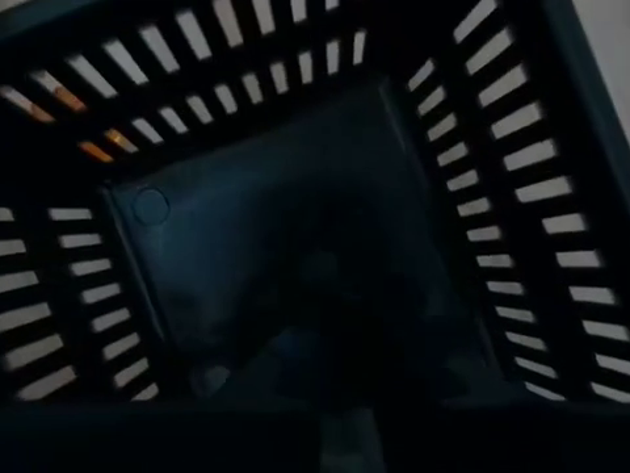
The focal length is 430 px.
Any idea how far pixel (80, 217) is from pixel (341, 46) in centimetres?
Best guess: 8 cm.
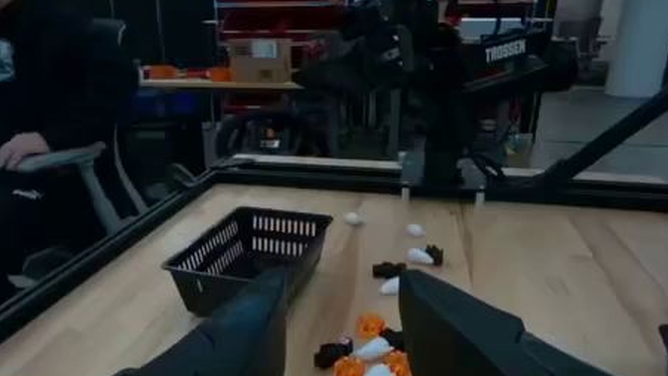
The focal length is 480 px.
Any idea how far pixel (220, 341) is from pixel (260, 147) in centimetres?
Best guess: 274 cm.
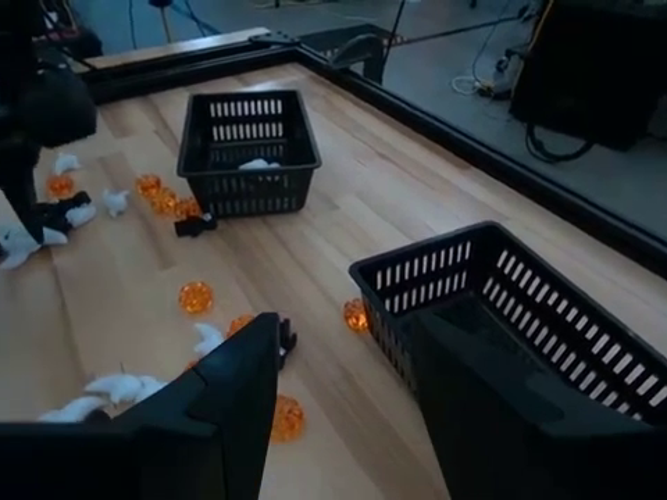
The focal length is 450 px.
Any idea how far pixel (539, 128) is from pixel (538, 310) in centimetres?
Best guess: 241 cm.
